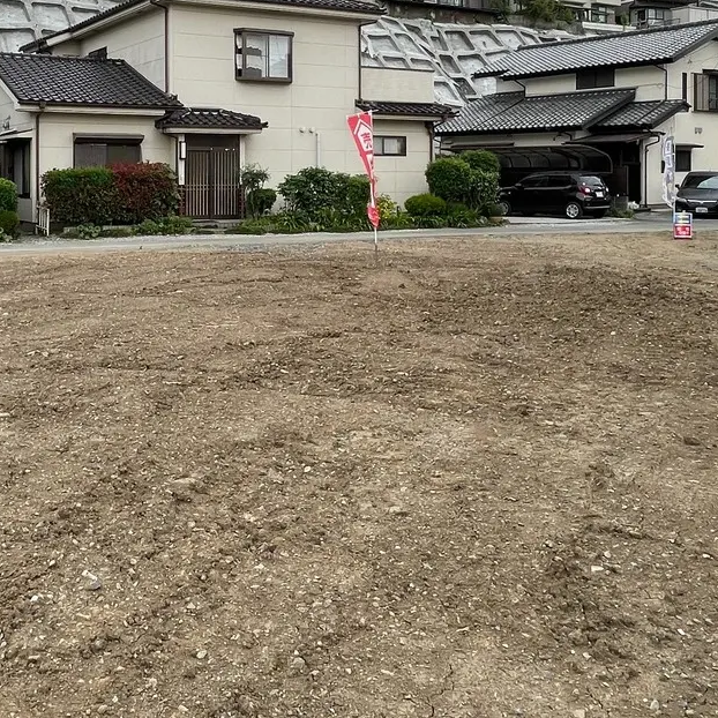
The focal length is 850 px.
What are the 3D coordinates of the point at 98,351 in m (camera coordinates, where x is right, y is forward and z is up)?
(-2.15, 6.93, 0.08)

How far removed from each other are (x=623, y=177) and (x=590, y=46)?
253 inches

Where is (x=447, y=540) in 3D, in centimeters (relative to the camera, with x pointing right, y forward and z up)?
(34, 398, -73)

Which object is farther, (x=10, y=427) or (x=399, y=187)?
(x=399, y=187)

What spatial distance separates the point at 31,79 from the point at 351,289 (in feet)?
41.5

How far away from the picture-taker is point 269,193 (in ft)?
69.7

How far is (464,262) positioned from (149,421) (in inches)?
353

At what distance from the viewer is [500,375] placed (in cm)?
672

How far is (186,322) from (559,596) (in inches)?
209

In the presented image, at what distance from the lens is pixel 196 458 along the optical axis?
4.70 metres

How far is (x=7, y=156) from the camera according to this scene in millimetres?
20173

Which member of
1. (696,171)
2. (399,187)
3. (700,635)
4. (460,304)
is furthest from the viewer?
(696,171)

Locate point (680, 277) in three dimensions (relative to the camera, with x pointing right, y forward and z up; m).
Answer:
(4.25, 12.29, 1.22)

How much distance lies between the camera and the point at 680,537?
4189 millimetres

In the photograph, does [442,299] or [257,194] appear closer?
[442,299]

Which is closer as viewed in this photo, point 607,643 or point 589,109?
point 607,643

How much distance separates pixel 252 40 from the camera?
826 inches

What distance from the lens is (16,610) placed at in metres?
3.21

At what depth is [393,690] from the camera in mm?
2969

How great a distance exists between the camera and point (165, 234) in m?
18.5

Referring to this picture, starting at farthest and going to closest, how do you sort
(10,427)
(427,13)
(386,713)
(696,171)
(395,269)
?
(427,13), (696,171), (395,269), (10,427), (386,713)

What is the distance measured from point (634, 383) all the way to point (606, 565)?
9.98 feet

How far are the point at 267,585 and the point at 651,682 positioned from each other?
1325 mm
